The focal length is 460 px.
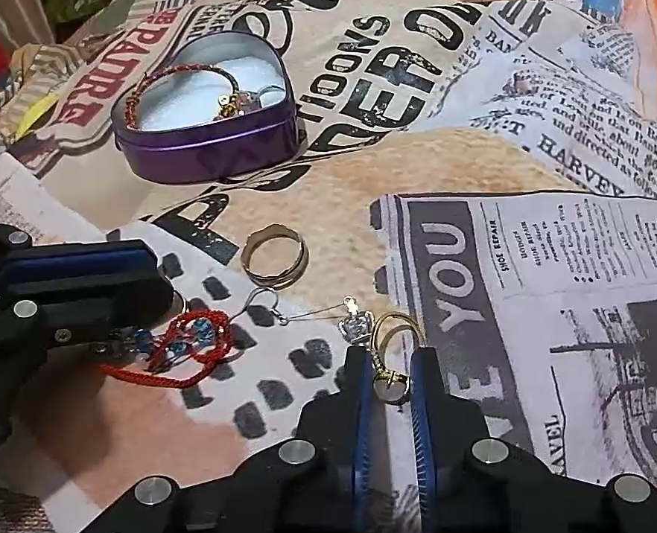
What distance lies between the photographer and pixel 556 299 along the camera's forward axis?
14.6 centimetres

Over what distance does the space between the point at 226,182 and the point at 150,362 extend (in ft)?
0.395

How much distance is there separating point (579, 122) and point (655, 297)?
9.5 centimetres

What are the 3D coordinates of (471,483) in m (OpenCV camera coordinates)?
(0.024, 0.039, 0.073)

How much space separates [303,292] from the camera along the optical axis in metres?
0.147

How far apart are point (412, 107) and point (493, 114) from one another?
58 millimetres

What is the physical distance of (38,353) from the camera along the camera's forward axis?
10.1cm

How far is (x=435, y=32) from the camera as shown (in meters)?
0.261

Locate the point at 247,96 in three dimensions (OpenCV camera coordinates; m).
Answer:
(-0.044, -0.089, 0.229)

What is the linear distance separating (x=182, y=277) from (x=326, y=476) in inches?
3.77

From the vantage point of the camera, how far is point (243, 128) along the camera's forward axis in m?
0.213

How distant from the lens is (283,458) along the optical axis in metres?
0.080

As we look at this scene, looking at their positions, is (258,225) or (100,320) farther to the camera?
(258,225)

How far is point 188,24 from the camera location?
311 mm

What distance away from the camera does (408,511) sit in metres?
0.100

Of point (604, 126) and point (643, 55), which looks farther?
point (643, 55)

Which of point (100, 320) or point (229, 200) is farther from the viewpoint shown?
point (229, 200)

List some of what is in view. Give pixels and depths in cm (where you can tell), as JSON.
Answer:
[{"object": "gold hoop", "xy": [394, 331]}, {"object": "crystal earring", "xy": [354, 327], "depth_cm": 13.8}]
